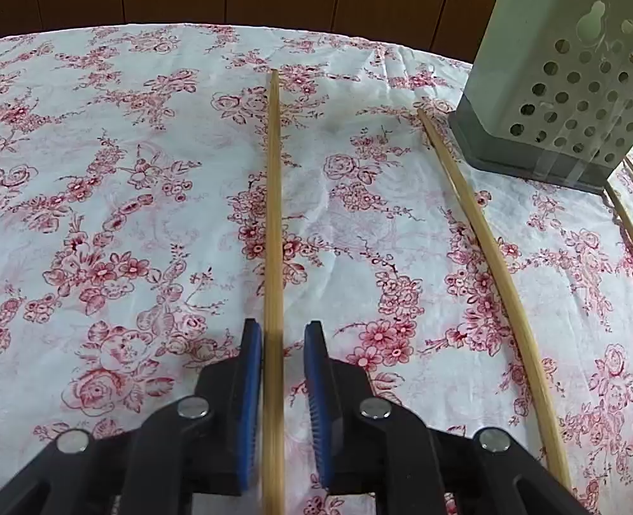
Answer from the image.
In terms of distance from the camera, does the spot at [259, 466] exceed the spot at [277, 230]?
No.
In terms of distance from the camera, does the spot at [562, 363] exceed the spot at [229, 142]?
No.
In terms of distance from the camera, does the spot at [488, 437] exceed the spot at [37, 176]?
No.
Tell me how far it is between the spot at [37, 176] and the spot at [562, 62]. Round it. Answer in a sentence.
The vector from the spot at [37, 176] to the spot at [562, 62] has a length of 27 centimetres.
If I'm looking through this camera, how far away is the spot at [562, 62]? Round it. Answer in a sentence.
The spot at [562, 62] sits 15 centimetres from the camera.
